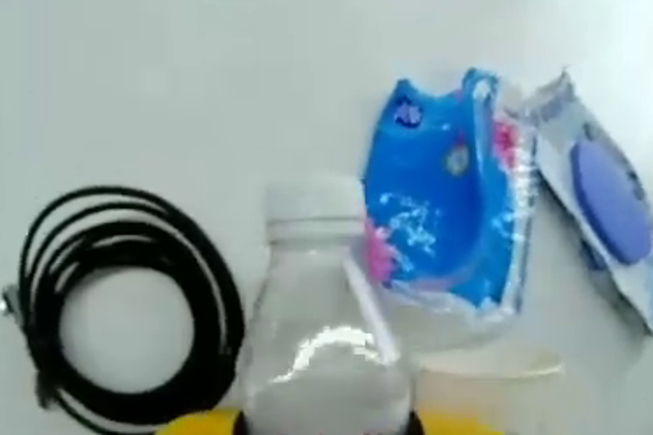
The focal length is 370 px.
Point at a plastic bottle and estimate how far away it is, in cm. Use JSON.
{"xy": [322, 372], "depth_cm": 8.7}
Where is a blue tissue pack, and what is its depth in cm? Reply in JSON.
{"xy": [452, 183], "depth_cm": 18.4}
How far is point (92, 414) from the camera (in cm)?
14.4
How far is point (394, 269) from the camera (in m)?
0.174
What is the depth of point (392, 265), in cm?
17.4
